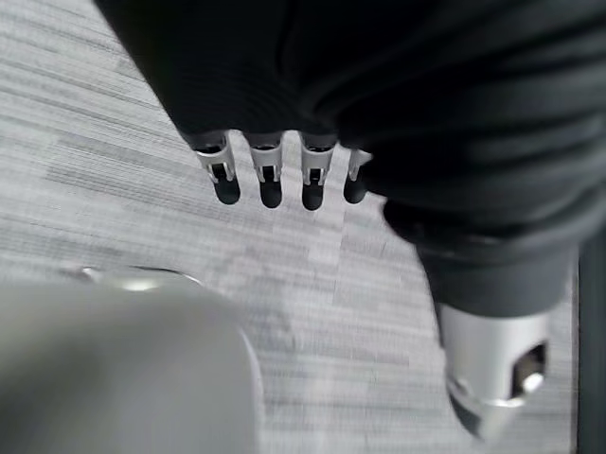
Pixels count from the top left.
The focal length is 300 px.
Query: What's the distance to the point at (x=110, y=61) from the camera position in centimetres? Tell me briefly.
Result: 59.7 cm, roughly.
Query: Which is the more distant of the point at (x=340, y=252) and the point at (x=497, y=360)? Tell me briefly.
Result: The point at (x=340, y=252), it's more distant.
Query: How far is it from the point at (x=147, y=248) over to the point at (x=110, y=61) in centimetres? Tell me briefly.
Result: 38.7 cm
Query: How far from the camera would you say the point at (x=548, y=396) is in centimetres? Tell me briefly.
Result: Roughly 92.6 cm from the viewpoint.
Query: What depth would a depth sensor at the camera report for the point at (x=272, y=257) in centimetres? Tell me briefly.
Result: It's about 67.1 cm away.
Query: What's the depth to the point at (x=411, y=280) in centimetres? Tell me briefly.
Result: Around 80.0 cm.
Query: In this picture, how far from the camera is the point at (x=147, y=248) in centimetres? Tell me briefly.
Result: The camera is 58.1 cm from the point at (x=147, y=248).
